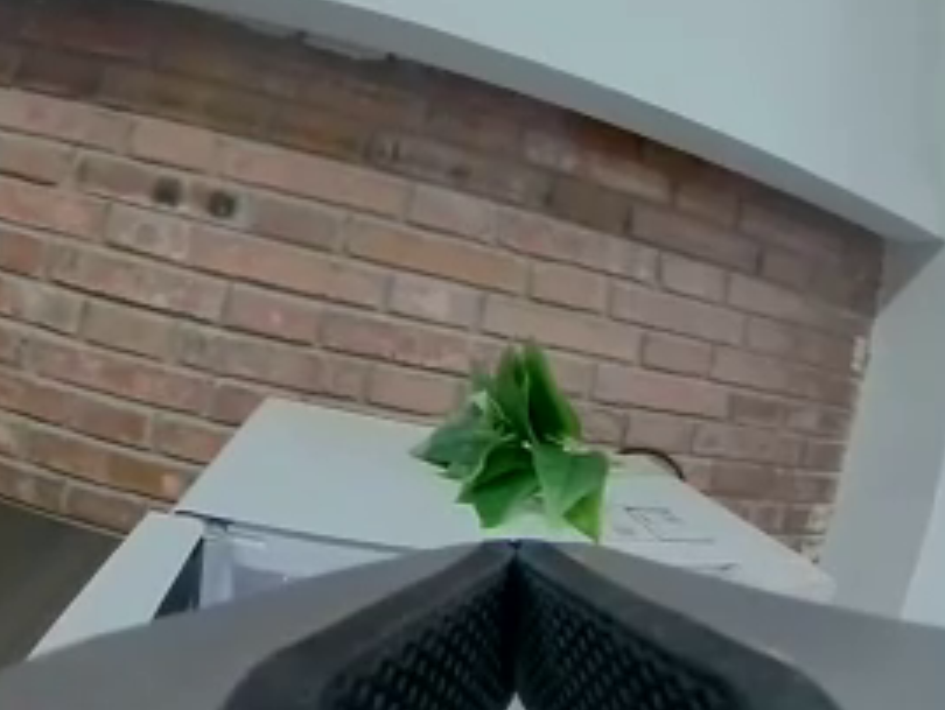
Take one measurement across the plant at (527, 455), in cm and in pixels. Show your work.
Actual size ≈ 14.1 cm
Opposite edges: (469, 393), (601, 533)
Size in the image = √((601 − 469)² + (533 − 393)²) = 192 px
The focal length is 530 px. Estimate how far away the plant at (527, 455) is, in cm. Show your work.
Depth = focal length × actual size / size in the image = 530 × 14.1 / 192 = 38.9 cm
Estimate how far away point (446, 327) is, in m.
0.67
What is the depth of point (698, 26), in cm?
58.4
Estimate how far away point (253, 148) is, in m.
0.60
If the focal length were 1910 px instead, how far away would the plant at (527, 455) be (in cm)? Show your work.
Depth = focal length × actual size / size in the image = 1910 × 14.1 / 192 = 140.3 cm
